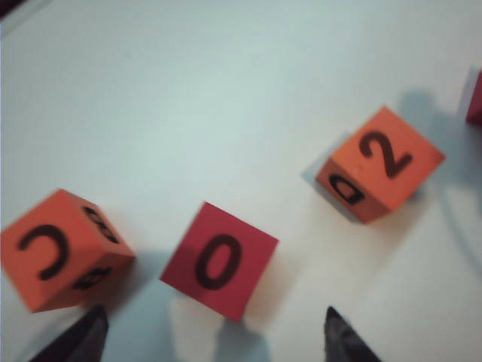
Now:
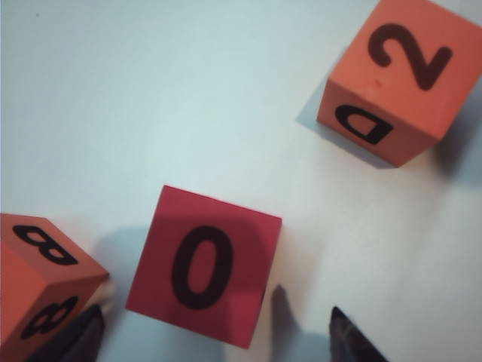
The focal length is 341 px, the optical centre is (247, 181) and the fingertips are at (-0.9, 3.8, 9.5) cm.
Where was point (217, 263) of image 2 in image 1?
[229, 261]
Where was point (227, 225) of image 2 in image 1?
[242, 237]
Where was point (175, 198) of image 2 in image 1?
[210, 211]
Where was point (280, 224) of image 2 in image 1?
[277, 244]
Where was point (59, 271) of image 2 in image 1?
[110, 245]
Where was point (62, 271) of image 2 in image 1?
[111, 245]
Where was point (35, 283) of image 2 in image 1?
[96, 249]
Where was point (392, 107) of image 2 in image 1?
[367, 184]
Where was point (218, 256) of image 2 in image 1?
[231, 257]
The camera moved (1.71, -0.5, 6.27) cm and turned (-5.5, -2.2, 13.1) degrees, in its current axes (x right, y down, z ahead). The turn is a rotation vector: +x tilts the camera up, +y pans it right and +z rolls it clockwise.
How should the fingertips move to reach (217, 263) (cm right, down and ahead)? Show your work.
In image 1: (229, 261)
Lens distortion: small
With the camera's turn undone = (229, 261) rotated by (5.5, 2.2, -13.1) degrees = (257, 228)
Shift in x = 257 − 217 = 40 px
Pixels from centre = 257 − 247 = 10 px
Depth = (focal length × move right − pixels from centre × move ahead) / shift = (341 × 1.71 − 10 × 6.27) / 40 = (583.11 − 62.7) / 40 = 520.41 / 40 = 13.0 cm
Right of the camera = (x − centre x) × depth / focal length = (217 − 247) × 13.0 / 341 = -1.1 cm
Down from the camera = (y − centre y) × depth / focal length = (263 − 181) × 13.0 / 341 = 3.1 cm
From the fingertips = (right, down, depth) − fingertips = (-1.1, 3.1, 13.0) − (-0.9, 3.8, 9.5) = (-0.2, -0.7, 3.5) cm
Is that point where the fingertips would close? no
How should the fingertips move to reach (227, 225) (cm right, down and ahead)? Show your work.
In image 1: (242, 237)
Lens distortion: small
With the camera's turn undone = (242, 237) rotated by (5.5, 2.2, -13.1) degrees = (264, 202)
Shift in x = 264 − 227 = 37 px
Pixels from centre = 264 − 247 = 17 px
Depth = (focal length × move right − pixels from centre × move ahead) / shift = (341 × 1.71 − 17 × 6.27) / 37 = (583.11 − 106.59) / 37 = 476.52 / 37 = 12.9 cm
Right of the camera = (x − centre x) × depth / focal length = (227 − 247) × 12.9 / 341 = -0.8 cm
Down from the camera = (y − centre y) × depth / focal length = (225 − 181) × 12.9 / 341 = 1.7 cm
From the fingertips = (right, down, depth) − fingertips = (-0.8, 1.7, 12.9) − (-0.9, 3.8, 9.5) = (0.1, -2.1, 3.4) cm
Is that point where the fingertips would close? no
